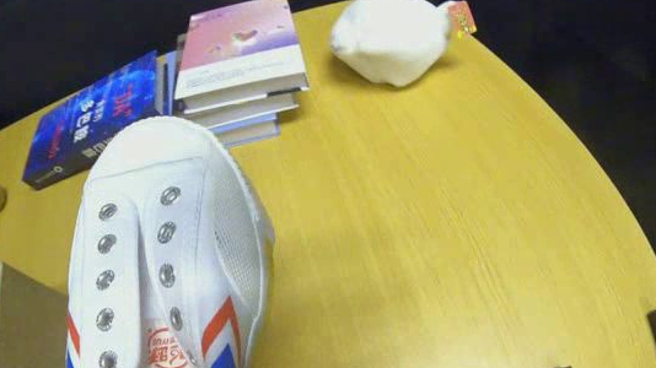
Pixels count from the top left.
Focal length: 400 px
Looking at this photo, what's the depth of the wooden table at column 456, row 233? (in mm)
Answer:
390
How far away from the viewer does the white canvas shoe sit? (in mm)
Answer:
133
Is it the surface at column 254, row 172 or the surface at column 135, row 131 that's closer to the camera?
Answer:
surface at column 135, row 131
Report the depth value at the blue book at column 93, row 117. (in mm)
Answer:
515
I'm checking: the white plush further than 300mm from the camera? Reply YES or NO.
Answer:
YES
